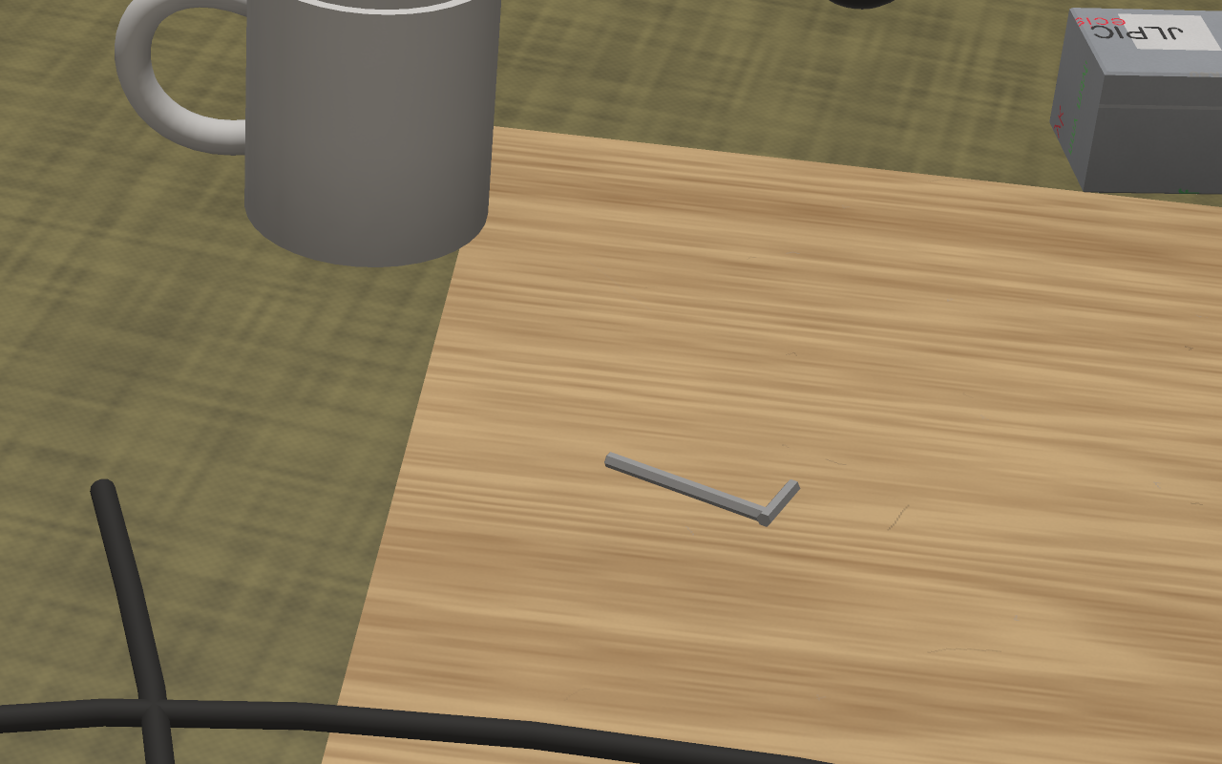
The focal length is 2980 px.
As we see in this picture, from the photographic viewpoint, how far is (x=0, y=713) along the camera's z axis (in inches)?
25.34

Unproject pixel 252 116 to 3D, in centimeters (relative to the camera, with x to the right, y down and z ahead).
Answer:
(-9.9, -7.3, 82.1)

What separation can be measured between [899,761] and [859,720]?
1.6 centimetres

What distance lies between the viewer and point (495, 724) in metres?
0.653

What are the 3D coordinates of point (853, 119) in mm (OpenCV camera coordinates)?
(75, -81, 923)

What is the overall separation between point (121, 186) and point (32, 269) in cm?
5.2

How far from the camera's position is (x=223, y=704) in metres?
0.652

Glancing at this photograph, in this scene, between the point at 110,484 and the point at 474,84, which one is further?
the point at 474,84

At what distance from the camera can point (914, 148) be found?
910mm

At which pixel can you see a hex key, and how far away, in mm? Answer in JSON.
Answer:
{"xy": [705, 491], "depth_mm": 739}

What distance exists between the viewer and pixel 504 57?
94.0 cm

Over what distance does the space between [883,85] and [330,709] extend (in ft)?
1.203

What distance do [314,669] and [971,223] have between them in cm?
28.4

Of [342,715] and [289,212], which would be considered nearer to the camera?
[342,715]

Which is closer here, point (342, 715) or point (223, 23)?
point (342, 715)

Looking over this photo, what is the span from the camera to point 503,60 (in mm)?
939

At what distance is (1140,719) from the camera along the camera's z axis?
68.2cm

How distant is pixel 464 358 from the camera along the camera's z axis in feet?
2.587
